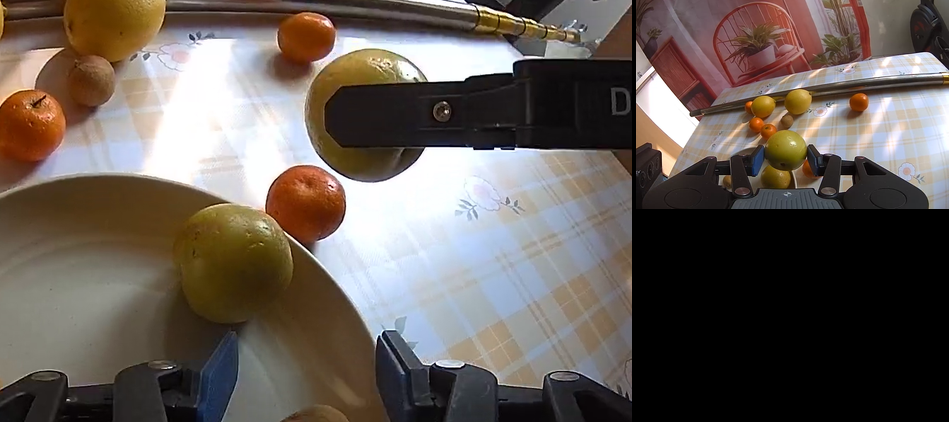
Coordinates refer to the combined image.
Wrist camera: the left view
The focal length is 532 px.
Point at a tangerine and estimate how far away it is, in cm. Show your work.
Position in the image: (305, 203)
Edge pixels: (280, 175), (337, 229)
Span in the image = √((337 - 280)² + (229 - 175)²) = 79 px
True span ≈ 3.7 cm
Distance from the camera = focal length × true span / span in the image = 532 × 3.7 / 79 = 24.9 cm
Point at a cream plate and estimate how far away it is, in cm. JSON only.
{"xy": [31, 275], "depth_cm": 18.9}
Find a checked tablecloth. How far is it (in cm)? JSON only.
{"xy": [491, 275], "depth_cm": 29.9}
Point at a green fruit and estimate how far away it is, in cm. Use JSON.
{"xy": [364, 77], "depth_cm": 15.9}
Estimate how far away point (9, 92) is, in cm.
24.9
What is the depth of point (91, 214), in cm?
20.6
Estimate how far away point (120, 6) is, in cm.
25.6
